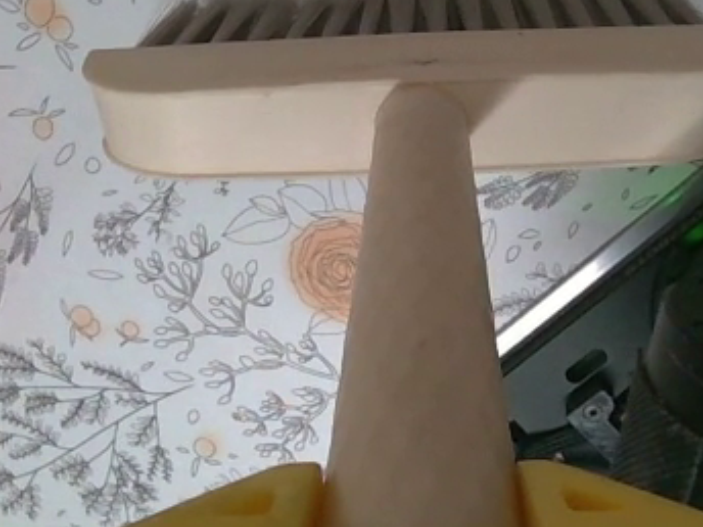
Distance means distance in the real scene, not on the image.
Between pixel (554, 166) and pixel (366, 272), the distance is 7.6 cm.
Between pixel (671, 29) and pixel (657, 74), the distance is 1.7 cm.
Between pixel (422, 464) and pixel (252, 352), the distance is 22.4 cm.
